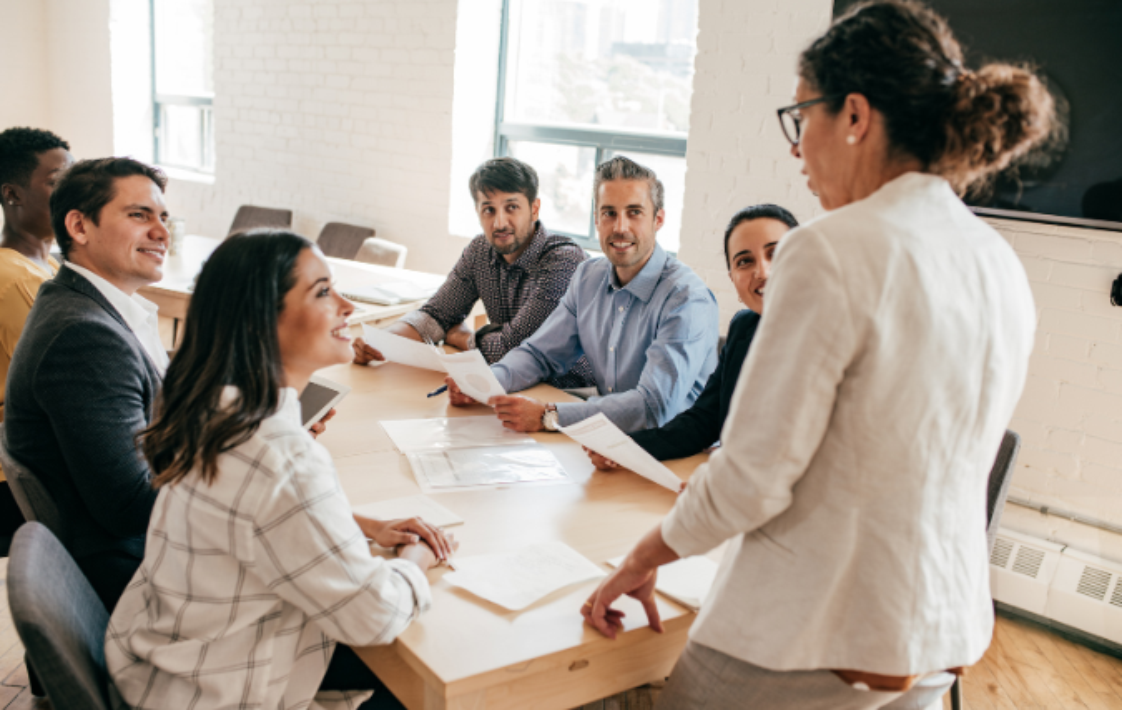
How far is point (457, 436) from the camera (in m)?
1.90
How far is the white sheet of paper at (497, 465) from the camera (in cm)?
169.7
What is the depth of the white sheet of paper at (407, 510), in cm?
146.1
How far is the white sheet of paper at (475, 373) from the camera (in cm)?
202.1
